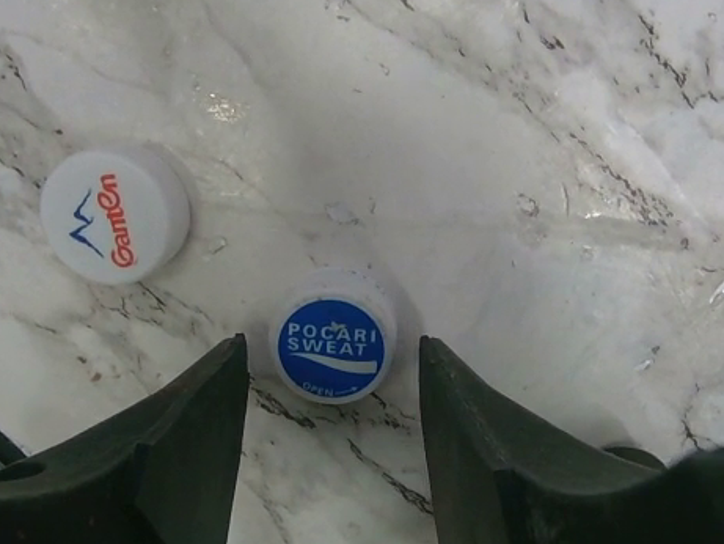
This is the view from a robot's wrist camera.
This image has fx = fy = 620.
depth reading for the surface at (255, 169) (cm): 14.4
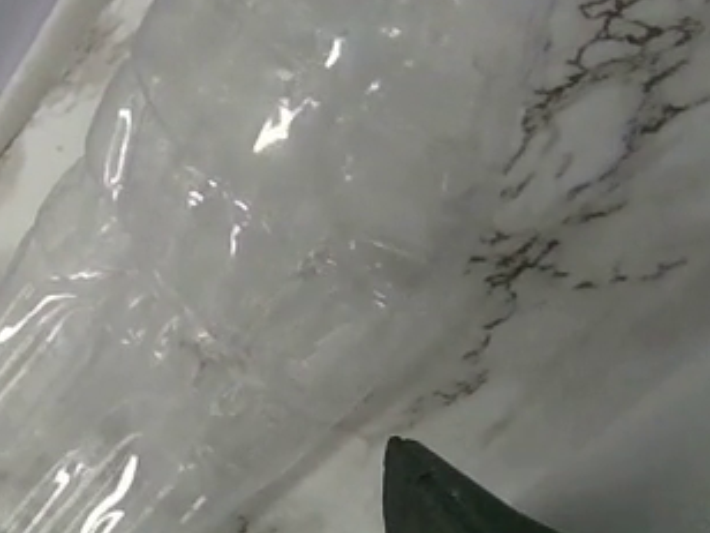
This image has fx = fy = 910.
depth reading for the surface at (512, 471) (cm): 17.7
